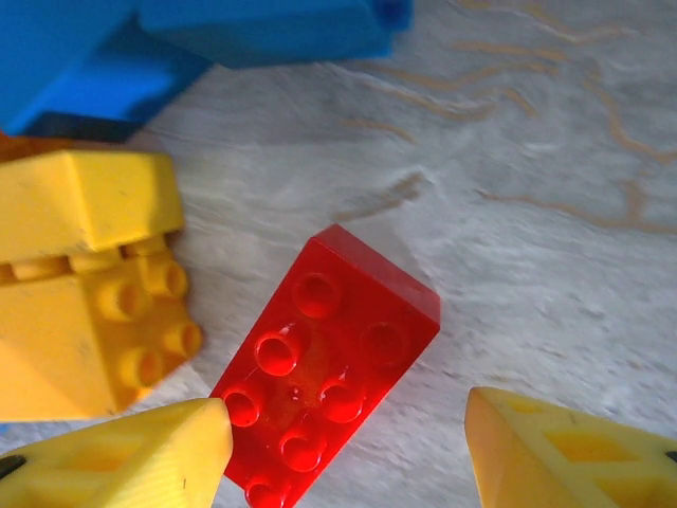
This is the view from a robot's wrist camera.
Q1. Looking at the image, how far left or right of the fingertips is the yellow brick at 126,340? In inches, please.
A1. left by 1.9

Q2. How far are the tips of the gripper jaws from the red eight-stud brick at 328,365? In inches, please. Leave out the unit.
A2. 0.5

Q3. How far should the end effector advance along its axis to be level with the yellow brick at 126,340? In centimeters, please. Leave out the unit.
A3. 0.7

